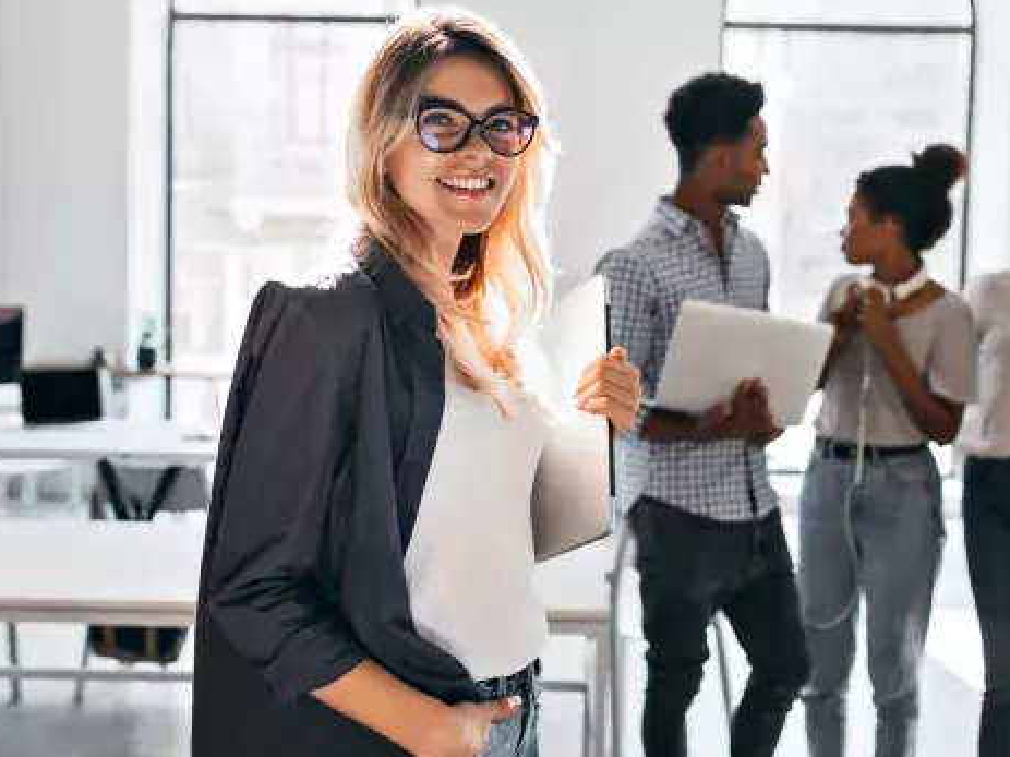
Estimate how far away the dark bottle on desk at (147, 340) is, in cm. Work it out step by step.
Edges: (147, 316), (147, 371)
Physical size: about 23.9 cm
Size in the image = 371 - 316 = 55 px
Focal length: about 1350 px
Depth = focal length * physical size / size in the image = 1350 * 23.9 / 55 = 586.6 cm
